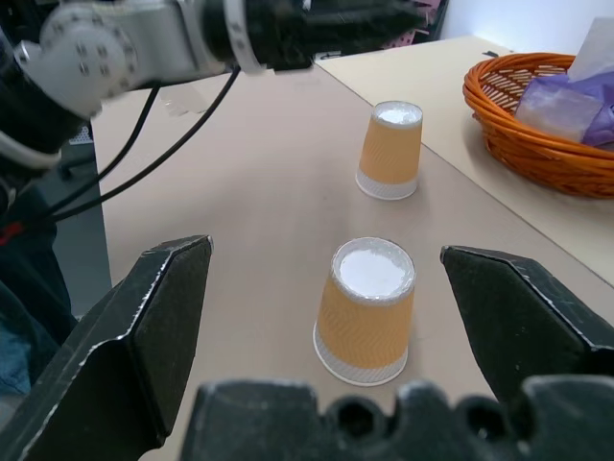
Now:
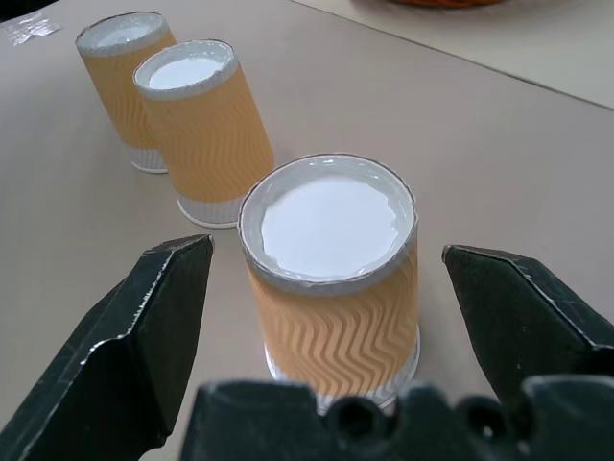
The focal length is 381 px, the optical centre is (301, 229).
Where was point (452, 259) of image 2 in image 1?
on the gripper
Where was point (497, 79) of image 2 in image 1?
[604, 291]
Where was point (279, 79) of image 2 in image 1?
[401, 226]
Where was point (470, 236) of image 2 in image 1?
out of view
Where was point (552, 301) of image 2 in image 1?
on the gripper
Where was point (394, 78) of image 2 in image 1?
hidden
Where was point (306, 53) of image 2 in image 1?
[426, 203]
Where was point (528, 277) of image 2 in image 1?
on the gripper
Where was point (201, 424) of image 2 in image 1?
on the gripper
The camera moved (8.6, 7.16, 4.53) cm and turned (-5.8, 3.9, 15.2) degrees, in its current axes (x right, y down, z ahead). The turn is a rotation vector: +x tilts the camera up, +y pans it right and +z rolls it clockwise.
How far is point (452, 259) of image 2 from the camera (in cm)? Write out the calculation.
Same point in image 1: it moves with the camera, so can't triangulate
Depth ≈ 10.2 cm
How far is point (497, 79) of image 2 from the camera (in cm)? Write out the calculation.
Same point in image 1: (604, 291)
Lens distortion: small
Corrected for the turn = (604, 291) rotated by (5.8, -3.9, -15.2) degrees = (564, 176)
Shift in y = 176 - 79 = 97 px
Pixels from centre = 176 - 229 = -53 px
Depth = (focal length * move down - pixels from centre * move ahead) / shift = (381 * 7.16 - (-53) * 4.53) / 97 = (2727.96 - (-240.09)) / 97 = 2968.05 / 97 = 30.6 cm
